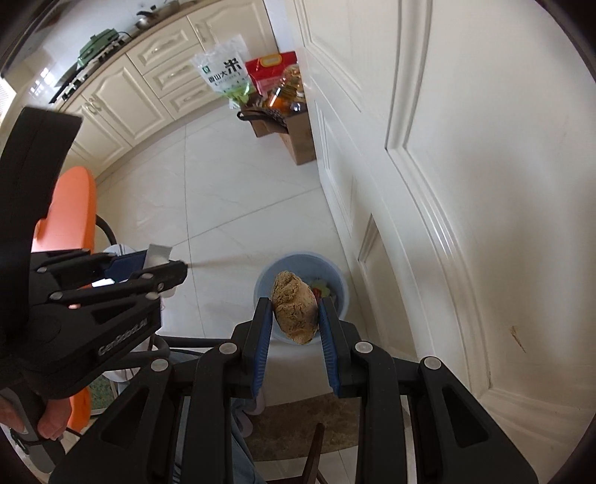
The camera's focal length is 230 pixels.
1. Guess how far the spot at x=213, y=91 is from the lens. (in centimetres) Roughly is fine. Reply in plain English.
120 centimetres from the camera.
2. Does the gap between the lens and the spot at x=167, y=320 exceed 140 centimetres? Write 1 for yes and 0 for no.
0
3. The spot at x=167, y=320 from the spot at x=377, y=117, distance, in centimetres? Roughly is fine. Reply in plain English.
111 centimetres or so.
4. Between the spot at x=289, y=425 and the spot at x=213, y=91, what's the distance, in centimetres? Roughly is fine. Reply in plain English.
187 centimetres or so.
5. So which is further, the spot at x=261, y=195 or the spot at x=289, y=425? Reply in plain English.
The spot at x=261, y=195, it's more distant.
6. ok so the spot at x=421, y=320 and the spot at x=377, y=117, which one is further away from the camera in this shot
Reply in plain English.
The spot at x=421, y=320, by depth.
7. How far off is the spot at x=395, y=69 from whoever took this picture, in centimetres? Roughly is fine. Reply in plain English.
It's roughly 13 centimetres from the lens.
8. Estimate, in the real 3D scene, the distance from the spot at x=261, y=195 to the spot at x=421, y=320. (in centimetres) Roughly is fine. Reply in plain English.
Approximately 90 centimetres.
